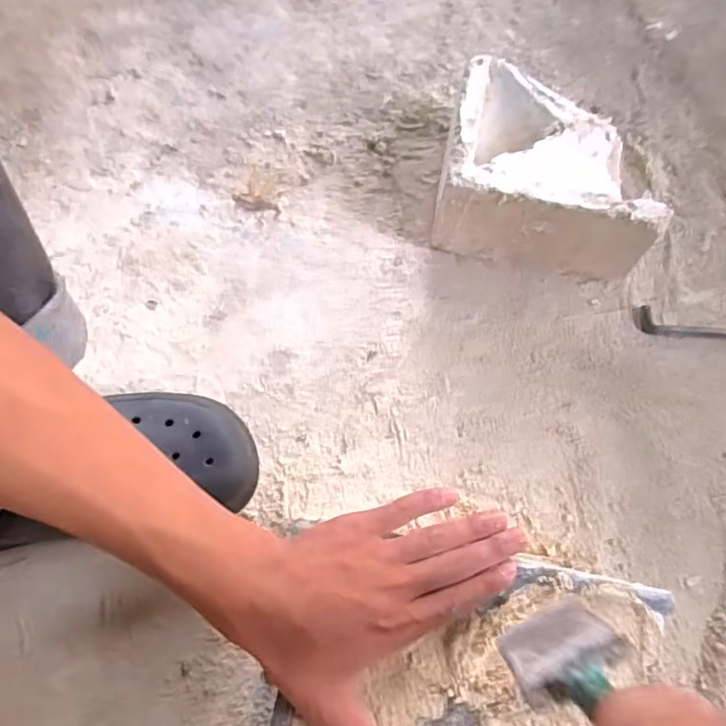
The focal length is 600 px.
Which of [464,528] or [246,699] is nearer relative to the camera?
[464,528]

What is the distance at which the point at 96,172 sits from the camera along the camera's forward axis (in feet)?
2.067

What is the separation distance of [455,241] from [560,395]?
17.9cm

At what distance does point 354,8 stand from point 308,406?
51.8cm

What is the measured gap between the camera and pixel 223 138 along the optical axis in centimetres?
66.1

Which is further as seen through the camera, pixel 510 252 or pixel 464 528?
pixel 510 252

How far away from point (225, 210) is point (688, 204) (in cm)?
49.4

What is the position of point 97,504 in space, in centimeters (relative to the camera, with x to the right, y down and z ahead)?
(-12.0, 6.4, 27.2)

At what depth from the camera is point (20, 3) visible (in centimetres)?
72.5

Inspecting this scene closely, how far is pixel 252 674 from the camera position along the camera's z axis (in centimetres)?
48.0

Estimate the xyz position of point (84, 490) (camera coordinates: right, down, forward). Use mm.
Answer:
(-124, 57, 268)

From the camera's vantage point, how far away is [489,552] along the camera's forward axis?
1.240ft

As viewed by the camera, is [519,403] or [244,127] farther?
[244,127]

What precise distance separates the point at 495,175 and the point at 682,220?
0.795 feet

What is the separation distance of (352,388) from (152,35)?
489mm

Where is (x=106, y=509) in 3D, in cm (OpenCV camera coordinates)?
(-11.7, 6.7, 27.4)

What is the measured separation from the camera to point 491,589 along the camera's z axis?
373 millimetres

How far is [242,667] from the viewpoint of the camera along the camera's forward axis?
481 millimetres

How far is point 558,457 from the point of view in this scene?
54.7 cm

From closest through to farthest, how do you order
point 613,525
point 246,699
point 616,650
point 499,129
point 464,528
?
1. point 616,650
2. point 464,528
3. point 246,699
4. point 613,525
5. point 499,129

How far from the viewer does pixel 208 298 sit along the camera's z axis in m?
0.579

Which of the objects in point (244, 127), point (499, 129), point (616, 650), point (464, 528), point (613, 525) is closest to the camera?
point (616, 650)

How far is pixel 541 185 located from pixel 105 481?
436 millimetres
